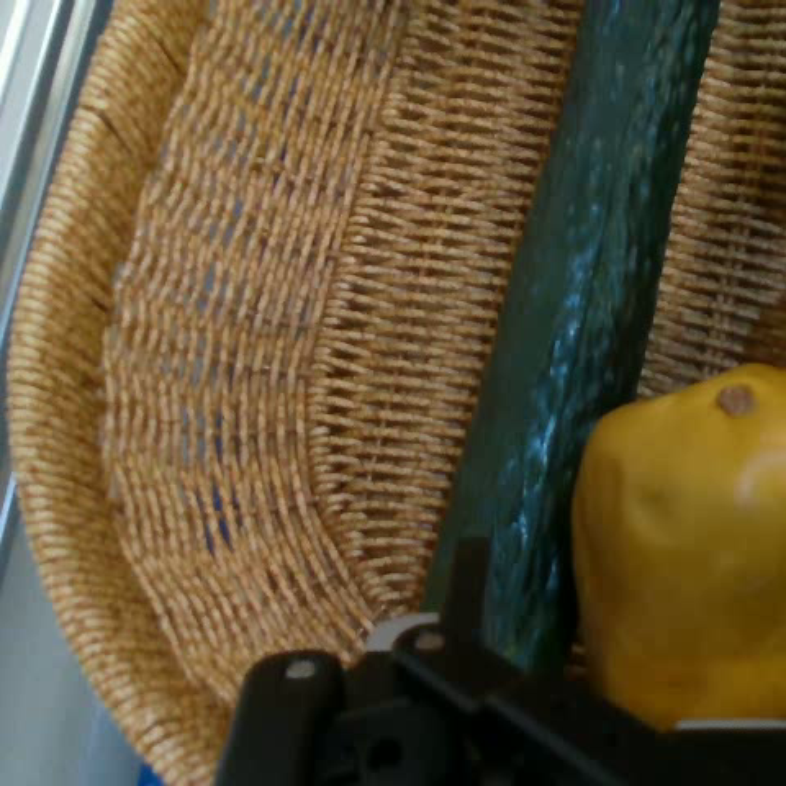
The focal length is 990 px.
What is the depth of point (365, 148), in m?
0.301
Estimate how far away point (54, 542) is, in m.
0.210
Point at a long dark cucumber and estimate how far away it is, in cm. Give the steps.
Pixel: (565, 361)
Endpoints: (505, 304), (646, 340)
Span in pixels = √((646 - 505)² + (340 - 304)²) = 146 px
Real span ≈ 3.6 cm
Distance from the camera = focal length × real span / span in pixels = 990 × 3.6 / 146 = 24.4 cm
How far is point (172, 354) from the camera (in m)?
0.260
